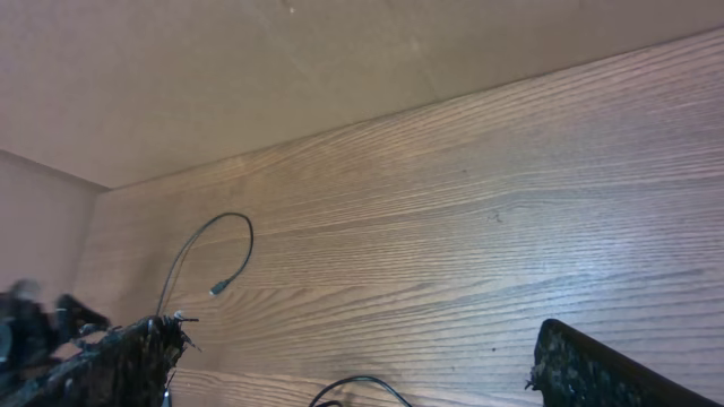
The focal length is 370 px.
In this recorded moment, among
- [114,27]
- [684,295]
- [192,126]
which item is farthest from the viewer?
[192,126]

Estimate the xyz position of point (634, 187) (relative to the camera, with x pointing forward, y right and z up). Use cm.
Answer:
(38.4, 29.1, 1.5)

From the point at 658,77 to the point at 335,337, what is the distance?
1.620 ft

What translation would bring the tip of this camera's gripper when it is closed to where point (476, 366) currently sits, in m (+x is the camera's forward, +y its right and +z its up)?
(0.307, 0.130, -0.147)

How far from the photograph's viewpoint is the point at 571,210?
40.5cm

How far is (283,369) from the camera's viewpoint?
1.684ft

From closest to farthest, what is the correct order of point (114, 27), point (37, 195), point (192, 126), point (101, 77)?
point (114, 27) < point (101, 77) < point (192, 126) < point (37, 195)

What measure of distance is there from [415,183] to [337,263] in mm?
158

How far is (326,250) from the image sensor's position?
1.775ft

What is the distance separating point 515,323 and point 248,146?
0.517m

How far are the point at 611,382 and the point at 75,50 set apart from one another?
1.961 feet

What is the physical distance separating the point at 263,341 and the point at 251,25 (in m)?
0.429

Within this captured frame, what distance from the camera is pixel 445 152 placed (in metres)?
0.500

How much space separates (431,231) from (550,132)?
0.187 m

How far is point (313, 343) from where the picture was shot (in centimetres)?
50.4

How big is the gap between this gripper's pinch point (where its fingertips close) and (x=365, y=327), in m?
0.403

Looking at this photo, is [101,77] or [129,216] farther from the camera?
[129,216]

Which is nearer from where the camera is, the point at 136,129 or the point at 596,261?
the point at 596,261

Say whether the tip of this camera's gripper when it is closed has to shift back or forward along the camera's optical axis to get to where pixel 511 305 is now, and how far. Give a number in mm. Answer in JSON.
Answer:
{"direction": "forward", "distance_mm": 310}

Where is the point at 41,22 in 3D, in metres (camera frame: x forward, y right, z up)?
(0.414, -0.361, 0.204)

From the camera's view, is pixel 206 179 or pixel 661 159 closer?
pixel 661 159

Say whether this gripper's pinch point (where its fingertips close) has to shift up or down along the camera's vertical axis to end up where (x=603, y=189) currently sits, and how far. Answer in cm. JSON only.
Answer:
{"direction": "up", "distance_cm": 4.8}

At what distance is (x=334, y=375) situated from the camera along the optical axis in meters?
0.475

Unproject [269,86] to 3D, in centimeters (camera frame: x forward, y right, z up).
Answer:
(51.0, -12.4, 16.0)

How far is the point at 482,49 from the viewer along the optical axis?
434 millimetres

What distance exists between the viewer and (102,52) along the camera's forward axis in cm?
45.5

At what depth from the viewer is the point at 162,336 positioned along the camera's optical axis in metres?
0.086
